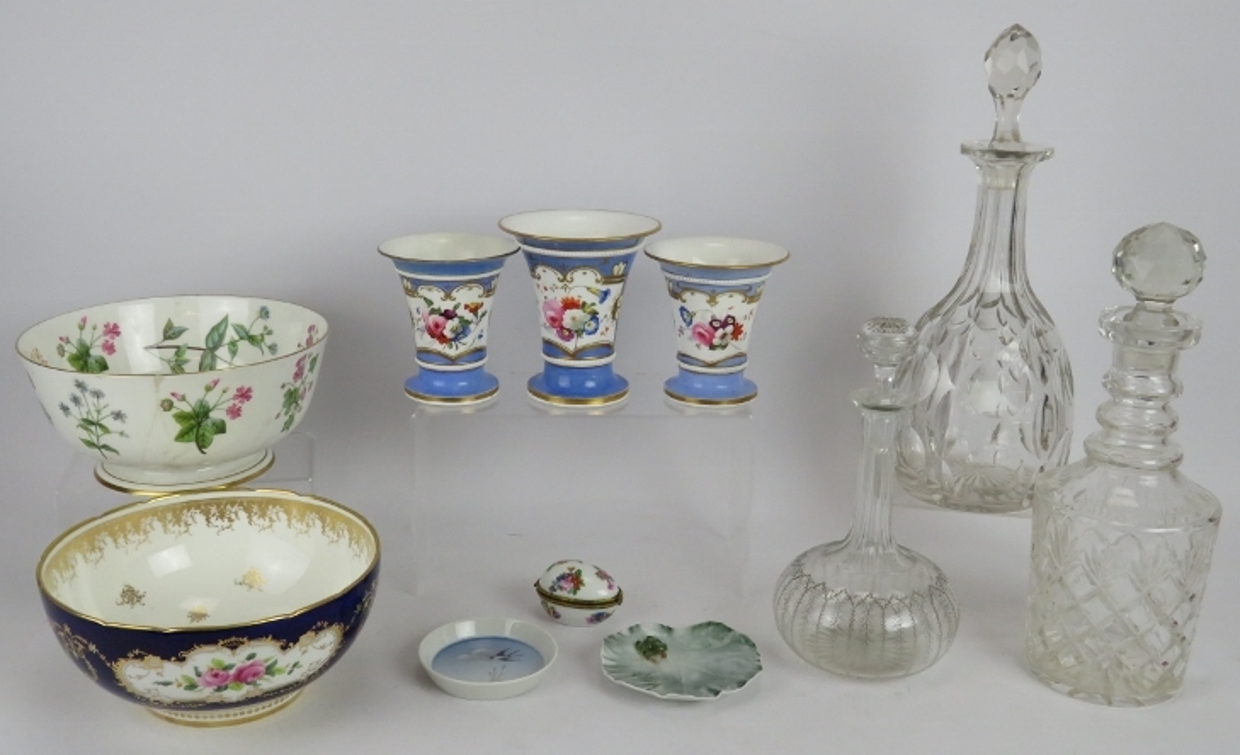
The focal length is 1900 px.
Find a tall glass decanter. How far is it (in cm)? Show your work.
Pixel: (990, 335)
Edge pixels: (973, 509), (1018, 26)
Size in the image = sqrt((1018 - 973)**2 + (509 - 26)**2) = 485 px
Real size ~ 34.2 cm
Depth = focal length * real size / size in the image = 1900 * 34.2 / 485 = 134.0 cm
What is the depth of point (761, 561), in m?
1.387
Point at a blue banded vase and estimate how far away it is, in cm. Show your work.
Pixel: (579, 298)
Edge pixels: (577, 405), (580, 211)
Size in the image = sqrt((580 - 577)**2 + (405 - 211)**2) = 194 px
Real size ~ 13.1 cm
Depth = focal length * real size / size in the image = 1900 * 13.1 / 194 = 128.3 cm
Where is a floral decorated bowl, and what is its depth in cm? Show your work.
Pixel: (210, 597)
Edge pixels: (50, 614), (376, 584)
Size in the image = sqrt((376 - 50)**2 + (614 - 584)**2) = 327 px
Real size ~ 20.9 cm
Depth = focal length * real size / size in the image = 1900 * 20.9 / 327 = 121.4 cm
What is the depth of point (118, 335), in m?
1.360
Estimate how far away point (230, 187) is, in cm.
140.3
